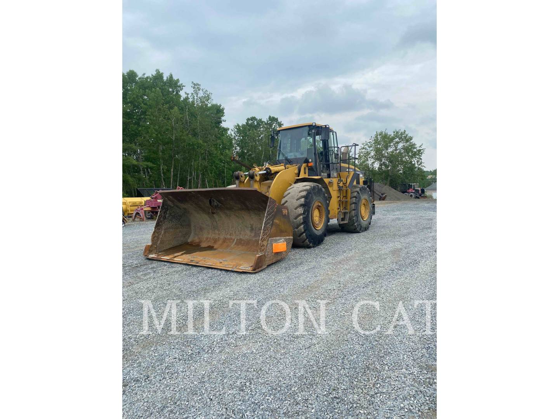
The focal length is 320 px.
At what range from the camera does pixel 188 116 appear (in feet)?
95.7

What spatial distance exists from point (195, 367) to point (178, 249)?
3621 mm

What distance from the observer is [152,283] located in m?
4.00

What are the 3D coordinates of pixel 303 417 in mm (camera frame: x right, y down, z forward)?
(132, 1131, 1712)

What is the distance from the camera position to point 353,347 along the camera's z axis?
7.78 feet

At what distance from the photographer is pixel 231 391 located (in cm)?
192

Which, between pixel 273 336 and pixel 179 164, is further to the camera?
pixel 179 164

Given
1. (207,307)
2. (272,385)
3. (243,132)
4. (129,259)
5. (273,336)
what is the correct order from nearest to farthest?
1. (272,385)
2. (273,336)
3. (207,307)
4. (129,259)
5. (243,132)

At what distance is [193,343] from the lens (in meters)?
2.50

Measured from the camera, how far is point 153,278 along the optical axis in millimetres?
4188

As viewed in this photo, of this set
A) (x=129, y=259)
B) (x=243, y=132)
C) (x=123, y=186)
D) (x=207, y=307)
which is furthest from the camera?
(x=243, y=132)

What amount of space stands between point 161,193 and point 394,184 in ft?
128

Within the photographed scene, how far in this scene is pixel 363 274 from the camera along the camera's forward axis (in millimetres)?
4230

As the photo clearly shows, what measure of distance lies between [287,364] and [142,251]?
4641 mm

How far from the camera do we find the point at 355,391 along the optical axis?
1.90 meters

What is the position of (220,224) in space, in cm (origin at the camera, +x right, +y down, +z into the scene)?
(-107, 28, 571)

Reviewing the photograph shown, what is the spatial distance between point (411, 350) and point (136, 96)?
3417 cm

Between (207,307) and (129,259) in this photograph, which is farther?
(129,259)

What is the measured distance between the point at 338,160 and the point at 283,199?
2.82 m

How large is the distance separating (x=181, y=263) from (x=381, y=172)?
128 ft

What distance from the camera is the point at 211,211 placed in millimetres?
5695

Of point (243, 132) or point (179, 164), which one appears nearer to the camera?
point (179, 164)

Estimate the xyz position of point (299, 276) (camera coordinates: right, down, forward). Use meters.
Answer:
(0.27, 0.89, 4.21)
